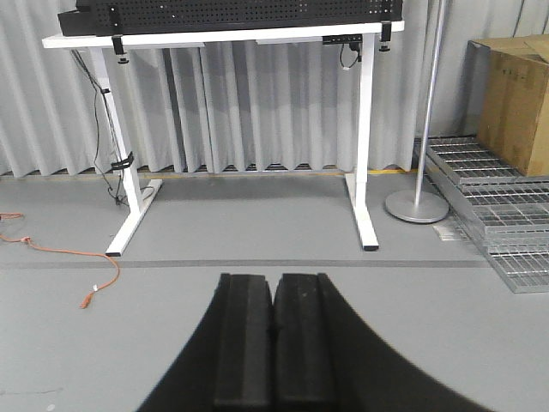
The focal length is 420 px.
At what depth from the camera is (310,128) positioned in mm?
2257

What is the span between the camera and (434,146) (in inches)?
85.10

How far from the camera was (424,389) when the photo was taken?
7.8 cm

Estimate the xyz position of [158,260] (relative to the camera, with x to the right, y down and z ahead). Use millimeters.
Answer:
(-471, 273, 1730)

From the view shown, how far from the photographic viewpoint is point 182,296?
152.9 cm

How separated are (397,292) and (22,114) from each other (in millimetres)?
2094

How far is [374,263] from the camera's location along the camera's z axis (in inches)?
64.70

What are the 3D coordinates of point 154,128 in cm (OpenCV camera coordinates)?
(-65.5, -36.0, 233.7)

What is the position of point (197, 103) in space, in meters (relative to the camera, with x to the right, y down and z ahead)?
(-0.401, -0.476, 2.237)

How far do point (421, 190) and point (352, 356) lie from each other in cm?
214.4

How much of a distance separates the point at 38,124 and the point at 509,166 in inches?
94.48

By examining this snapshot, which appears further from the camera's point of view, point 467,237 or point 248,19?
point 467,237

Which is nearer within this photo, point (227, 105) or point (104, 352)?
point (104, 352)

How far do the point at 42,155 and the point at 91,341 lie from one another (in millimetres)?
1449

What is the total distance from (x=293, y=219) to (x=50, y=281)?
1.026 metres

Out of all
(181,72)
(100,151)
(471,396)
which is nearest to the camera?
(471,396)

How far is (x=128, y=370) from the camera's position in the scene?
1.254 meters

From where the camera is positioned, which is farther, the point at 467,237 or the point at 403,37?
the point at 403,37

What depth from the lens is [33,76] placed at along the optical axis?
223.5cm

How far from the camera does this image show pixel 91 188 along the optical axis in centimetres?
235.1

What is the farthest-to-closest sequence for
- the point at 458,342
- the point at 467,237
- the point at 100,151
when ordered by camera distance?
the point at 100,151 → the point at 467,237 → the point at 458,342

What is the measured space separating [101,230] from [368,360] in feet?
6.692

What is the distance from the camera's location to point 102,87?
1.734 meters
